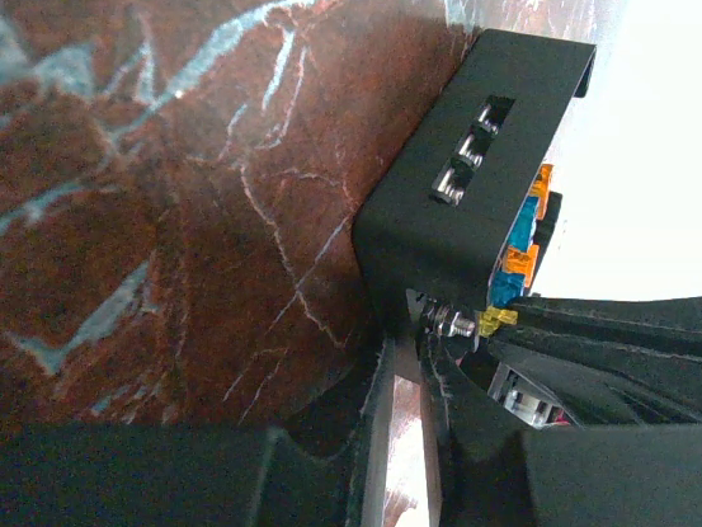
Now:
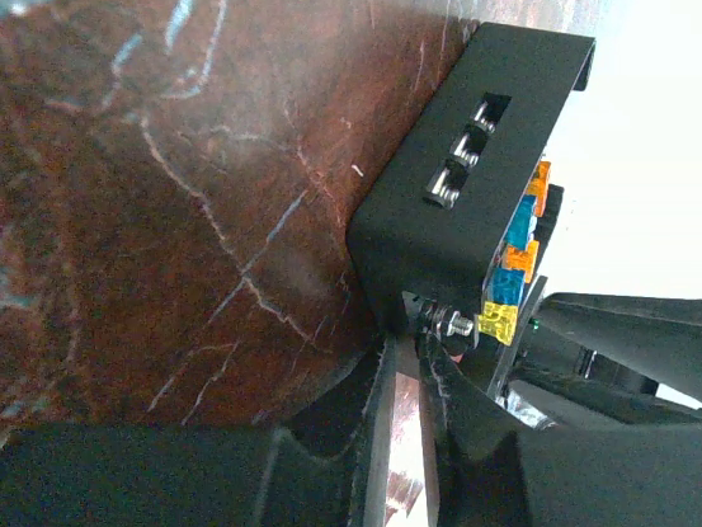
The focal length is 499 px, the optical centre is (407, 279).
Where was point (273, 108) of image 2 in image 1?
[328, 152]
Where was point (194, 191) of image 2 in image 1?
[269, 220]
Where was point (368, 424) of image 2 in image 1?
on the gripper
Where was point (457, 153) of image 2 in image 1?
moved
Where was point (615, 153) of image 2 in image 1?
[603, 174]
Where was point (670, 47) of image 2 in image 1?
[656, 76]
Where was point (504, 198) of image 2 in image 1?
moved
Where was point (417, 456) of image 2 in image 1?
[418, 463]
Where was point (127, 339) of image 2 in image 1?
[215, 341]
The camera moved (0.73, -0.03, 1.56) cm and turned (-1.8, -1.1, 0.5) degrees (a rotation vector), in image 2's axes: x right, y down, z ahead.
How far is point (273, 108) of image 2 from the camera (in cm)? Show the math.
Same point in image 1: (328, 152)
Lens distortion: small
Corrected for the turn = (328, 152) rotated by (1.8, 1.1, -0.5) degrees = (336, 136)
Disparity in x = 336 - 273 = 63 px
Pixels from centre = 336 - 407 = -71 px
Depth = (focal length * move right - pixels from centre * move ahead) / disparity = (499 * 0.73 - (-71) * 1.56) / 63 = (364.27 - (-110.76)) / 63 = 475.03 / 63 = 7.5 cm
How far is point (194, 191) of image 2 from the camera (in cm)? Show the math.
Same point in image 1: (269, 220)
Lens distortion: small
Corrected for the turn = (269, 220) rotated by (1.8, 1.1, -0.5) degrees = (278, 206)
Disparity in x = 278 - 194 = 84 px
Pixels from centre = 278 - 407 = -129 px
Depth = (focal length * move right - pixels from centre * move ahead) / disparity = (499 * 0.73 - (-129) * 1.56) / 84 = (364.27 - (-201.24)) / 84 = 565.51 / 84 = 6.7 cm
